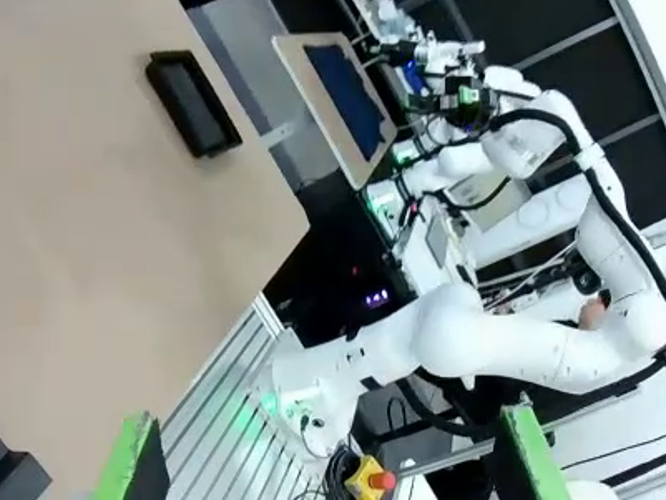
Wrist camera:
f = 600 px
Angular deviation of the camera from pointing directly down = 69 degrees
